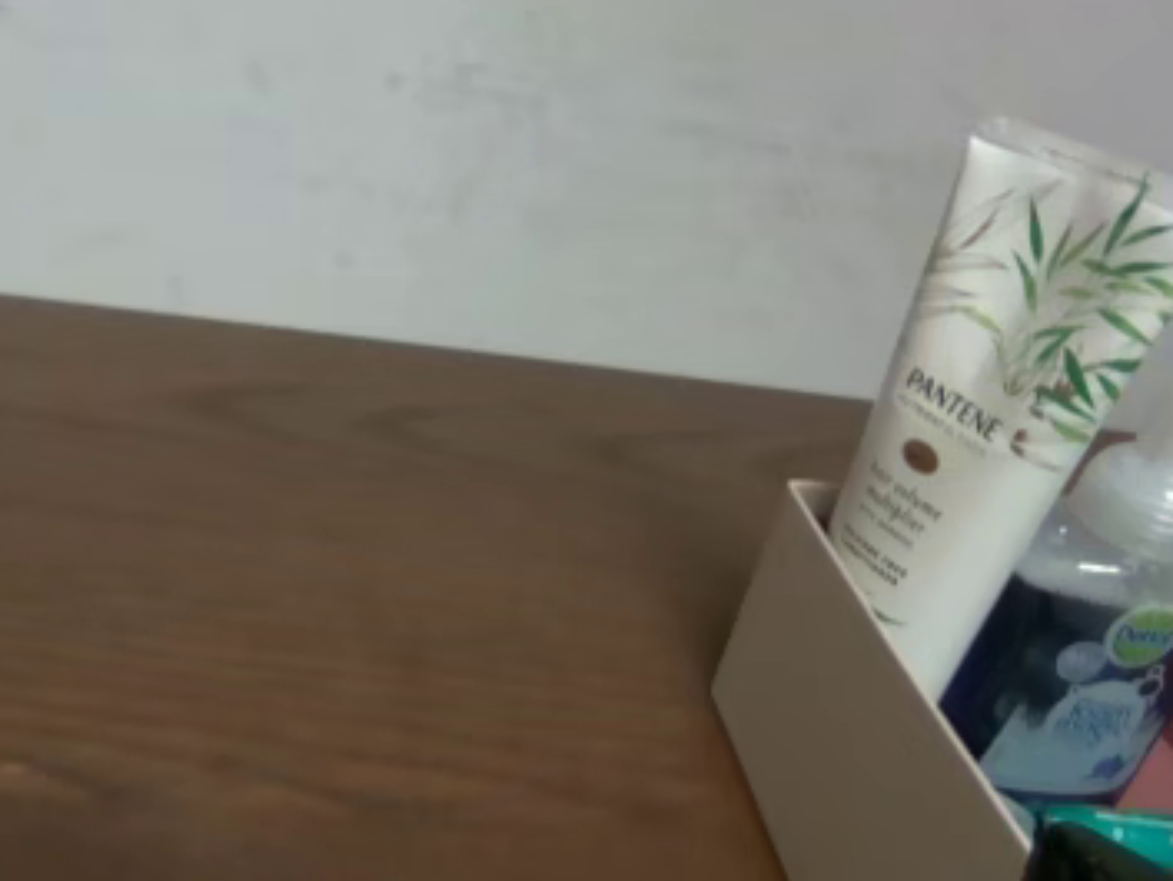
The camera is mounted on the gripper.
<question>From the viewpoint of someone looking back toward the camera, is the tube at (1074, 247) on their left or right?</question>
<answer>left</answer>
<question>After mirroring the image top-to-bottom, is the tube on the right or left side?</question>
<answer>right</answer>
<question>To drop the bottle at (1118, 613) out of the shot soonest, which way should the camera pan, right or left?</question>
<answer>left</answer>
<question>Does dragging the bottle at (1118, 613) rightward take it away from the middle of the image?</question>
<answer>yes</answer>
